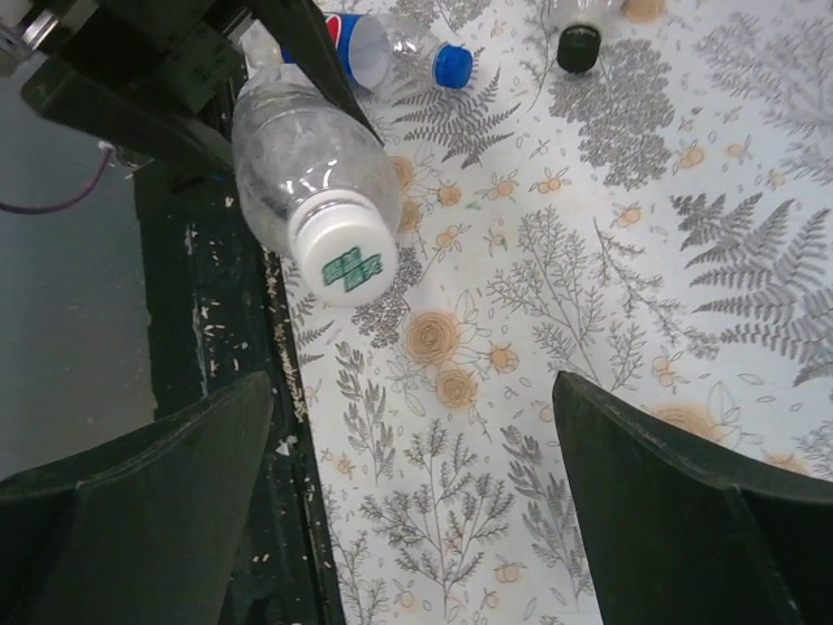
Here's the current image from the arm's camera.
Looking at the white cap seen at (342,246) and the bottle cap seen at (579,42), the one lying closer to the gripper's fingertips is the white cap.
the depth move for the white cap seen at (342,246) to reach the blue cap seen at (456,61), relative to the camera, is farther
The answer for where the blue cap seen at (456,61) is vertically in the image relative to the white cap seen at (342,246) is up.
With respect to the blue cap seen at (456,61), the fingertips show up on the left side of the frame.
